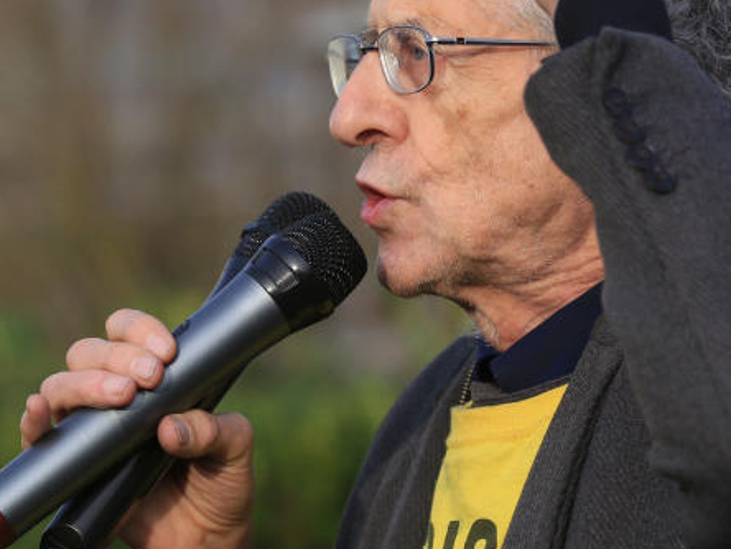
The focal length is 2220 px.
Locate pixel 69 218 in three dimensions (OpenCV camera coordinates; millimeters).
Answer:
(-1493, -285, 11207)

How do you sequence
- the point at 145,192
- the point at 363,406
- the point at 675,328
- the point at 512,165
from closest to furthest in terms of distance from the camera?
the point at 675,328, the point at 512,165, the point at 363,406, the point at 145,192

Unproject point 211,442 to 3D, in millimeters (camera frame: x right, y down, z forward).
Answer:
(-153, 168, 2215)

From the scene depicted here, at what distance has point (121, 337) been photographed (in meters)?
2.15

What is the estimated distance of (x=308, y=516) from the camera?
209 inches

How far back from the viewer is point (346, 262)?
7.54ft

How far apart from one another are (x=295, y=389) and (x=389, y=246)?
13.5 ft

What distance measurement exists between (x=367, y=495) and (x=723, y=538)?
30.5 inches

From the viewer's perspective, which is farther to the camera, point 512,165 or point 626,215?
point 512,165

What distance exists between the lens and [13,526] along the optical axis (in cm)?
208

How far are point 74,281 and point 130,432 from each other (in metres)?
8.95

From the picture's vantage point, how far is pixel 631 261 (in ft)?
5.88

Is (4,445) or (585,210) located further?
(4,445)

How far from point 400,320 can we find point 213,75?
5597 millimetres

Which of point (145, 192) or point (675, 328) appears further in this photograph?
point (145, 192)

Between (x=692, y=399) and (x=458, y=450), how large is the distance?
0.55 meters

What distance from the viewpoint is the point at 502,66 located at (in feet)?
7.12

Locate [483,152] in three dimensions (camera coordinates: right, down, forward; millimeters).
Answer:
(112, -117, 2170)

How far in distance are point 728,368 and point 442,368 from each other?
29.5 inches

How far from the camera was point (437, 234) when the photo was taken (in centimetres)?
218

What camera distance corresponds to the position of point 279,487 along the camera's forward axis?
5.37 meters

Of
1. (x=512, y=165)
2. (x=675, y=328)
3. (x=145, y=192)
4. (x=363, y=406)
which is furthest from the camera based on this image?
(x=145, y=192)

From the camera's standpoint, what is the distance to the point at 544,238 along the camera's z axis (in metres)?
2.18
